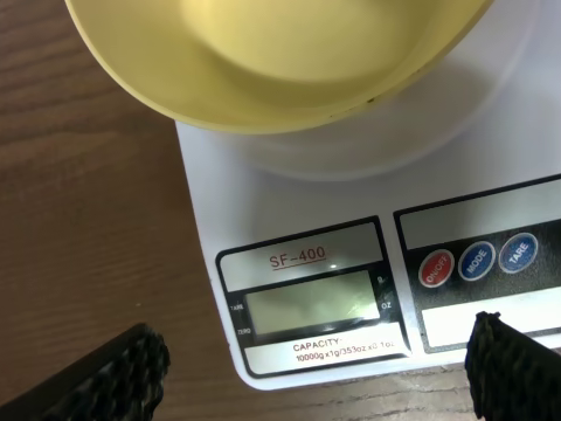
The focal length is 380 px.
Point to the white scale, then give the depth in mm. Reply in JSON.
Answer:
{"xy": [500, 153], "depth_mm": 127}

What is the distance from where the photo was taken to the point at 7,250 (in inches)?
8.56

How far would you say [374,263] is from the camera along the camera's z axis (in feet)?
0.47

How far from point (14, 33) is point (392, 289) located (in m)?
0.24

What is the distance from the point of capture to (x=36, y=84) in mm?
213

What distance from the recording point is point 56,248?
20.8cm

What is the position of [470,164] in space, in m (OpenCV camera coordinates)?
(0.068, -0.016, 0.129)

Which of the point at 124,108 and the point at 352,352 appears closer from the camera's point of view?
the point at 352,352

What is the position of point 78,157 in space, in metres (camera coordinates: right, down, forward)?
(-0.103, -0.027, 0.204)

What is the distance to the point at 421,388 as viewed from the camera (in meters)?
0.15

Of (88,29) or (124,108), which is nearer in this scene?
(88,29)

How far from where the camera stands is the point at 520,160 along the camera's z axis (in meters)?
0.12

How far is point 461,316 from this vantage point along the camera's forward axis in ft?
0.45

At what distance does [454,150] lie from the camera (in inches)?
5.15

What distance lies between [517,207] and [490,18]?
64mm

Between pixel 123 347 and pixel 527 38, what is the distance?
0.15 meters

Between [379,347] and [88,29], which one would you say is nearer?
[88,29]

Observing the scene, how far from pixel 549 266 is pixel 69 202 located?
0.723ft
